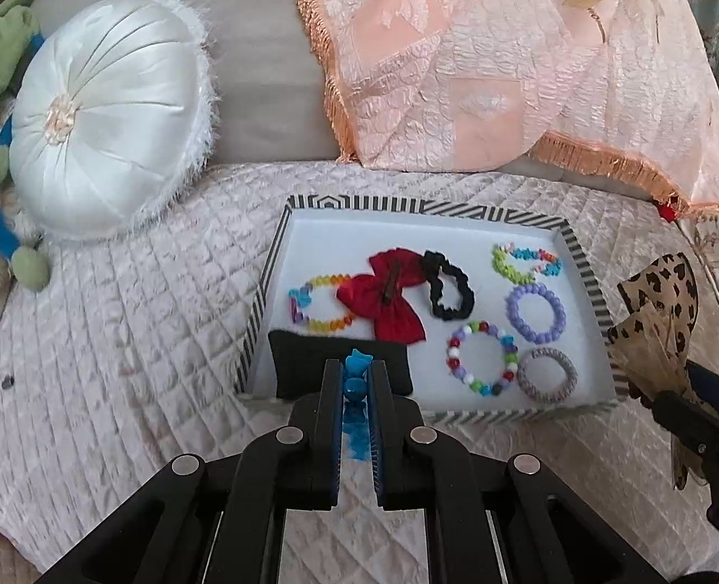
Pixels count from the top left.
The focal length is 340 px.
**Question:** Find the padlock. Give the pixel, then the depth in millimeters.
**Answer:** Padlock not found

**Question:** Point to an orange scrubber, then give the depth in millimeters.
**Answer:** Not in this picture

**Question:** Estimate the real-world distance between point [119, 186] and point [578, 103]. In millimeters, please.
**Answer:** About 620 millimeters

**Question:** Tell me if the round white satin pillow at [105, 120] is nearer to the camera than 660 millimeters. Answer yes or no.
**Answer:** Yes

**Question:** Point to the red bow.
**Answer:** [386, 295]

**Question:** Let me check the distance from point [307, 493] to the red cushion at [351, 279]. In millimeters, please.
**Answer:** Can't see any red cushion

**Question:** how far away is the peach fringed throw at [493, 55] from the camera in this shot
In millimeters, please.
**Answer:** About 338 millimeters

